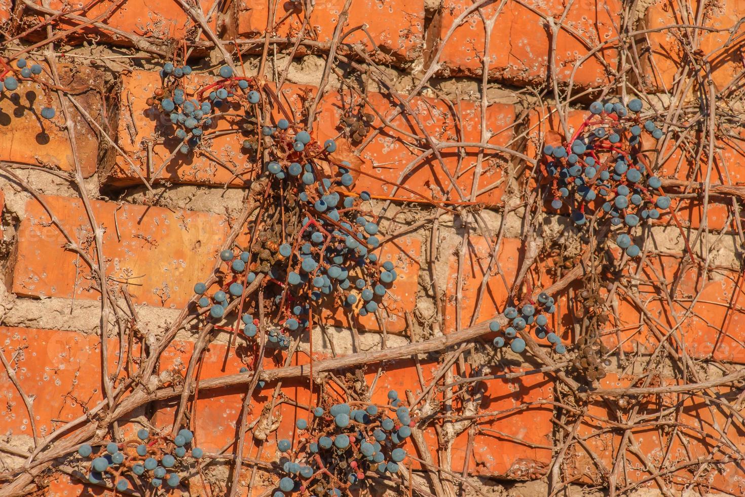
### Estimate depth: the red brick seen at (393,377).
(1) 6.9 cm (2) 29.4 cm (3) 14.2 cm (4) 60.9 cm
4

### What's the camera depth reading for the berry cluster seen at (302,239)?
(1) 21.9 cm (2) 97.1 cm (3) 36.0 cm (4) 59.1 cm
4

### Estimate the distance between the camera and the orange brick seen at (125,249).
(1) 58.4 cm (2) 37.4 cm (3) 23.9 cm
1

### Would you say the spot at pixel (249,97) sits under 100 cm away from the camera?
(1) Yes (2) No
1

